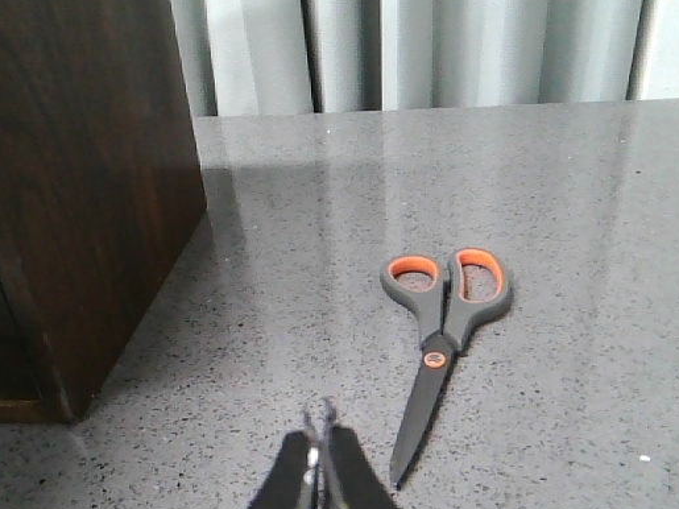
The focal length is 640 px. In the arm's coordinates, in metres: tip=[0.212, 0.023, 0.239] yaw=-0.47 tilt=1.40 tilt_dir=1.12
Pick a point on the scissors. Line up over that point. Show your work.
Scissors: at (444, 310)
Where the gripper would land: below the image
Gap right in the image ≈ 0.065 m
Gap up in the image ≈ 0.233 m
Image right, in the arm's axes = (cos(yaw), sin(yaw)) = (cos(-0.47), sin(-0.47)) = (0.892, -0.453)
Image up, in the arm's axes = (-sin(yaw), cos(yaw)) = (0.453, 0.892)
Move = gap right · image right + gap up · image up = 0.065 · (0.892, -0.453) + 0.233 · (0.453, 0.892) = (0.164, 0.178) m
Goal = tip + move = (0.212, 0.023) + (0.164, 0.178) = (0.376, 0.201) m
Length of the move = √(0.164² + 0.178²) = 0.242 m
Lined up to begin with (within 0.02 m)? 0.242 ≥ 0.02, so no
